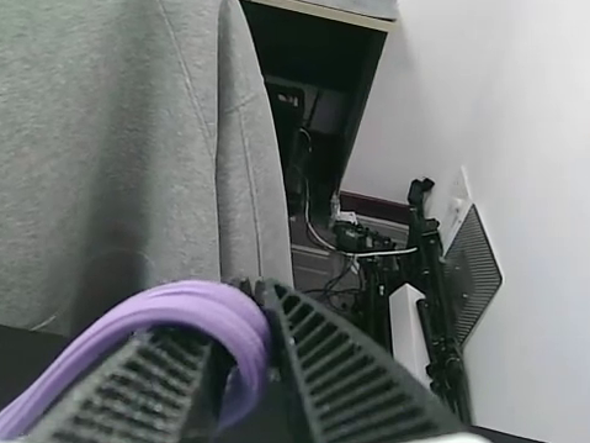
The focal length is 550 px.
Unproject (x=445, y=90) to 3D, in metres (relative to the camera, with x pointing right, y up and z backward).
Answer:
(0.422, 0.367, -1.537)

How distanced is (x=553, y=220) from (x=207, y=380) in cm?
94.6

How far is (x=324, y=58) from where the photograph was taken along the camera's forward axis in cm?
154.8

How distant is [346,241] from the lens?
5.367ft

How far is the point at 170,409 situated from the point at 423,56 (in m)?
1.55

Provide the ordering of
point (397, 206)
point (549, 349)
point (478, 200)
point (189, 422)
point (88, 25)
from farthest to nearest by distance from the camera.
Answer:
point (397, 206), point (478, 200), point (549, 349), point (88, 25), point (189, 422)

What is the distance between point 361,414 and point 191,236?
21.16 inches

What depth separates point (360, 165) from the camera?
1.75m

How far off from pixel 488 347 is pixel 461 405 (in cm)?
12.7

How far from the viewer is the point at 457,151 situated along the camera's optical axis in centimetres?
147.6

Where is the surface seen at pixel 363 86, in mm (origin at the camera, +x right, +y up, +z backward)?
(196, 381, -1556)

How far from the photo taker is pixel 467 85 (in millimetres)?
1500

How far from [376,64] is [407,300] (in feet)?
2.11

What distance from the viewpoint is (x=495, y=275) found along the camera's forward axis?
111.3 centimetres

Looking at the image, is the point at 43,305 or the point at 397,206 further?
the point at 397,206

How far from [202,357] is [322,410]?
26mm

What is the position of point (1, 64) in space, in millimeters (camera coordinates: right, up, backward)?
(-253, 136, -483)

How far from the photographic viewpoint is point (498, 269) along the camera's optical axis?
1105mm

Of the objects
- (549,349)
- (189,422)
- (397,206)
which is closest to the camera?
(189,422)

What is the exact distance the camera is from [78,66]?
50.7 cm

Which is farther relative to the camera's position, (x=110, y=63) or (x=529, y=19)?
(x=529, y=19)

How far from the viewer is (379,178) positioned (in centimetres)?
175.7

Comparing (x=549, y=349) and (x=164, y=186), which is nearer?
(x=164, y=186)
